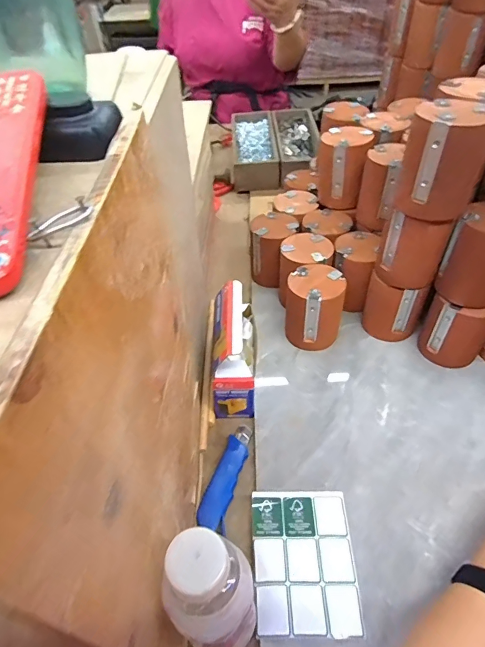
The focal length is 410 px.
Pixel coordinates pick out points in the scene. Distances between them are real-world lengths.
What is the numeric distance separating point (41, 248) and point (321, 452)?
0.40 m

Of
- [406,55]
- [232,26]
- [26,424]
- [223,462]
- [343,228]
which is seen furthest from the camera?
[232,26]

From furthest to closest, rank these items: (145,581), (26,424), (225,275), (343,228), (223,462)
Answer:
(225,275) > (343,228) > (223,462) > (145,581) > (26,424)

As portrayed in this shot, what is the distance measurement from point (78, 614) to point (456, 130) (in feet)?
1.58

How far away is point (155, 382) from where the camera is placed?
0.967ft

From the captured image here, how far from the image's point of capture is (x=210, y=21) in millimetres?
1162

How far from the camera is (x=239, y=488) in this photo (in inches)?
18.73

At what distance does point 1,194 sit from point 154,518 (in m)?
0.21

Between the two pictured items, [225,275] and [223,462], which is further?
[225,275]

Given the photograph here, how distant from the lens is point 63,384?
14.9 cm

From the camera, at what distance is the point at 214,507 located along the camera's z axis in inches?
17.59

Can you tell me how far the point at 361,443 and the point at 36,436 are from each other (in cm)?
44.1

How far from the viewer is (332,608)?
37.1cm

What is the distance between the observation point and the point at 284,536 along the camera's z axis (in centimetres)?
42.2

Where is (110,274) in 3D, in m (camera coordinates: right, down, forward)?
(-0.065, -0.024, 0.203)

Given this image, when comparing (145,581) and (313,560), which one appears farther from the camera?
(313,560)

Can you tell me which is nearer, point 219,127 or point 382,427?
point 382,427

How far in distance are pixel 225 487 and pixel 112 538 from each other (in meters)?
0.29

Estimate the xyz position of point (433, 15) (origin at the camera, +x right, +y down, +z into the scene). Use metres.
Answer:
(0.350, -0.561, 0.802)

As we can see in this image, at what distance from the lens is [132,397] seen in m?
0.24

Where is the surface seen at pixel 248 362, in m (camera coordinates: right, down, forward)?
(0.008, 0.053, 0.544)

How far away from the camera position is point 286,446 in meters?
0.50

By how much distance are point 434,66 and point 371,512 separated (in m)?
0.84
